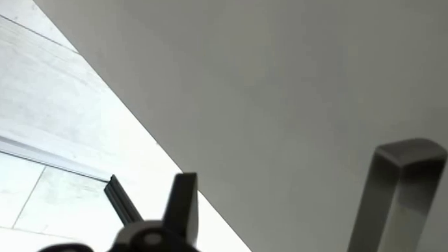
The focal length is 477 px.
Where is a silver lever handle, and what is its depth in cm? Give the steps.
Pixel: (396, 213)
Edges: (358, 208), (423, 230)
Size in the image = √((423 − 358)² + (230 − 208)²) = 69 px
Actual size ≈ 2.2 cm
Depth = focal length × actual size / size in the image = 477 × 2.2 / 69 = 15.2 cm
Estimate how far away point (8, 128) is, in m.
1.104
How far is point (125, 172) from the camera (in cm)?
134.9
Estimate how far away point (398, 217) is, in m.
0.152
